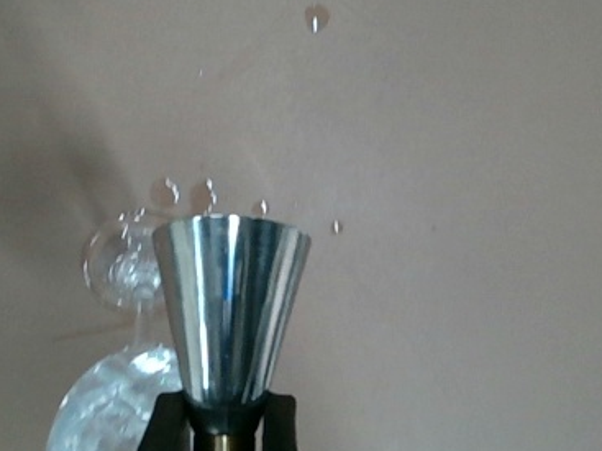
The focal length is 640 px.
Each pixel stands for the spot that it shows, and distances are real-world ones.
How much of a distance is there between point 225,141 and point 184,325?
218 mm

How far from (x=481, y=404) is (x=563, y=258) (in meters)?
0.138

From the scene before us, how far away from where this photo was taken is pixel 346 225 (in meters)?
0.397

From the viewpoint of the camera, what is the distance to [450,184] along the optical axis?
398 mm

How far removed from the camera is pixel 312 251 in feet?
1.317

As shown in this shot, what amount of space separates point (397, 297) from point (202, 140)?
17.6 cm

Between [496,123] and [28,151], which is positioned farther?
[496,123]

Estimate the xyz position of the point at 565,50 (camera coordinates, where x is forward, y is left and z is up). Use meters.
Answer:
(0.369, -0.150, 0.100)

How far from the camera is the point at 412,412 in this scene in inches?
19.57

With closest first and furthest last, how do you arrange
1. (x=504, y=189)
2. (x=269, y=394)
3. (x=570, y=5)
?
(x=269, y=394)
(x=570, y=5)
(x=504, y=189)

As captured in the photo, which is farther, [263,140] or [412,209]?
[412,209]

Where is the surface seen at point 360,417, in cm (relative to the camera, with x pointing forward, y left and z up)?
(48.8, -4.4, -14.6)

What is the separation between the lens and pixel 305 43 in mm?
333

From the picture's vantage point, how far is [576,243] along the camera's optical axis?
446 millimetres

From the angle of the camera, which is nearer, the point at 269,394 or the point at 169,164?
the point at 269,394

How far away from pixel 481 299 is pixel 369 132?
16.1 centimetres

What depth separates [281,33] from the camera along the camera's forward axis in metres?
0.328

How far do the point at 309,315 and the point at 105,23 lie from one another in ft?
0.735

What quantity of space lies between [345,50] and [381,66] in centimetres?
2.3

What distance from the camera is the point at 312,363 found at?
1.472 feet

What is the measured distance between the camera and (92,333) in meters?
0.395

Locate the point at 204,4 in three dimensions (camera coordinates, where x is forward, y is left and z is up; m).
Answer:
(0.312, 0.048, 0.110)

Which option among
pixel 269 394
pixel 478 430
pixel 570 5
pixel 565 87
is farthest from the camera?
pixel 478 430
